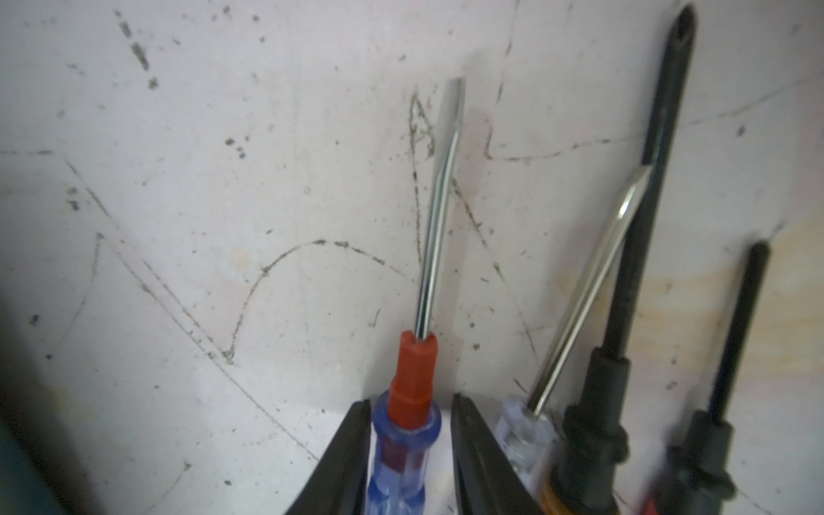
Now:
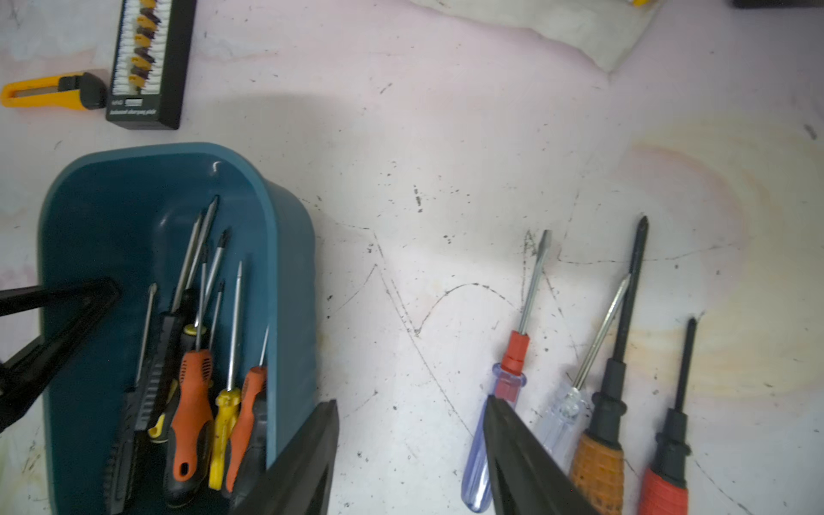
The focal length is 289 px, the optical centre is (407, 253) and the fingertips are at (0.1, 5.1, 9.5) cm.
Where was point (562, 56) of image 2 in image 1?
out of view
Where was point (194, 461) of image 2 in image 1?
out of view
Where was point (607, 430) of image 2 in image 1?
[593, 494]
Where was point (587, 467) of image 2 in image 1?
out of view
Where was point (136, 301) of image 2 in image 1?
out of view
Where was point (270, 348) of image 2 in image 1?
out of view
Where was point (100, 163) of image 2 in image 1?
out of view
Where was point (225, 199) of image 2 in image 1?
out of view
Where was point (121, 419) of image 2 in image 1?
out of view
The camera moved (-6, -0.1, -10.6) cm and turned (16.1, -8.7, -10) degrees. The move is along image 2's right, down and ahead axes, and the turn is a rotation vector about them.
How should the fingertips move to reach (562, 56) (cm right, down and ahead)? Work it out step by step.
Same point in image 1: out of view, so can't triangulate
Depth by eye ~ 19.3 cm
Right of the camera ~ 10.4 cm
Down from the camera ~ -12.3 cm
From the fingertips = (right, down, depth) - fingertips = (10.4, -12.3, 19.3) - (0.1, 5.1, 9.5) = (10.3, -17.4, 9.8) cm
Is that point where the fingertips would close? no
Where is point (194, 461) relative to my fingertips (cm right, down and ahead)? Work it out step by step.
Same point in image 1: out of view, so can't triangulate
Depth by eye ~ 19.1 cm
Right of the camera ~ -14.1 cm
Down from the camera ~ 12.9 cm
From the fingertips = (right, down, depth) - fingertips = (-14.1, 12.9, 19.1) - (0.1, 5.1, 9.5) = (-14.2, 7.8, 9.6) cm
Is that point where the fingertips would close? no
